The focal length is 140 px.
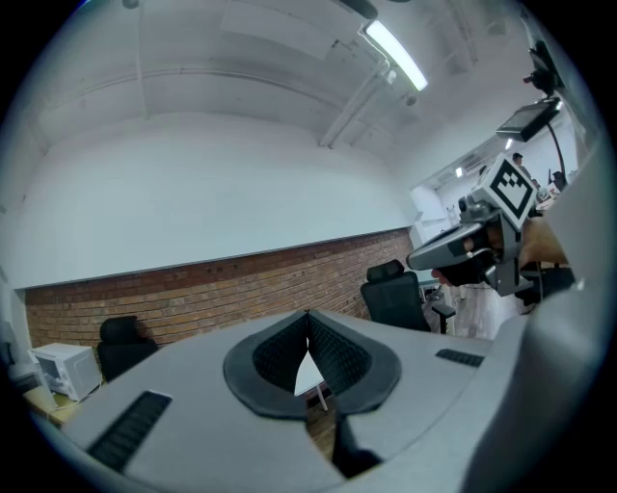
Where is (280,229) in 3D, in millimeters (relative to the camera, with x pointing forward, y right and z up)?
(1138, -210, 116)

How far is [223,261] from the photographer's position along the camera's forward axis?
0.990 meters

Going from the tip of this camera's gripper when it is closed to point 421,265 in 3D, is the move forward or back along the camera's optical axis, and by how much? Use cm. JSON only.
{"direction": "forward", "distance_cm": 2.9}

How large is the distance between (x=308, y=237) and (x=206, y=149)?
120.8cm

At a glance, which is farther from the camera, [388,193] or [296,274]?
[388,193]

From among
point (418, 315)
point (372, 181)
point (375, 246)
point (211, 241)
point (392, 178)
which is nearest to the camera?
point (211, 241)

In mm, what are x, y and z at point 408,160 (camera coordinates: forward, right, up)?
(2514, 2197, 1819)

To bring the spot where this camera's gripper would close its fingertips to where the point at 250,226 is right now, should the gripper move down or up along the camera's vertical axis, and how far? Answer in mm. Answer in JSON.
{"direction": "up", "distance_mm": 182}

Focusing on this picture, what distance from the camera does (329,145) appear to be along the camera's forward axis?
6.229 feet

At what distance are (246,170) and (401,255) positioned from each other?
8.423 feet

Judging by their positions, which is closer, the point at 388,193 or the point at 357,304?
the point at 357,304

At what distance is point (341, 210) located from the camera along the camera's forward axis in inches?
62.14

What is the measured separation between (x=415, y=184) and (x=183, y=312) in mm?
4027

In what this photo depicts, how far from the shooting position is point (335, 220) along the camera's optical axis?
4.866 feet

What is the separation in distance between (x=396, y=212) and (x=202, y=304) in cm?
296.5

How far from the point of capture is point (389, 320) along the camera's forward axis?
1080 mm

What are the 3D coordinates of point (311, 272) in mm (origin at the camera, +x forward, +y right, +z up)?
(1322, 49, -257)

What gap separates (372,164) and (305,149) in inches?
64.54

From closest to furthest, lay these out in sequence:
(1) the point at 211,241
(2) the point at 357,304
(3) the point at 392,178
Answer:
(1) the point at 211,241
(2) the point at 357,304
(3) the point at 392,178

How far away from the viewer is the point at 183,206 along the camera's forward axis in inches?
32.13

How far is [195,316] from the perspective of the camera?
2.590ft

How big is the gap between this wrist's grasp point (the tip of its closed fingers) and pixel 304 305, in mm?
1176

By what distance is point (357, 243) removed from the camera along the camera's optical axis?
174.7 cm

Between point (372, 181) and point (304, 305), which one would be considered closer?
point (304, 305)

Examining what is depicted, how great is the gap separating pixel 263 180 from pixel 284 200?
26.2cm

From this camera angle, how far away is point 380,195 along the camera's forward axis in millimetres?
2201

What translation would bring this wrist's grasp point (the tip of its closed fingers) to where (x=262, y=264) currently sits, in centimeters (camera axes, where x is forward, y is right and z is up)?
(102.1, -35.8, -10.8)
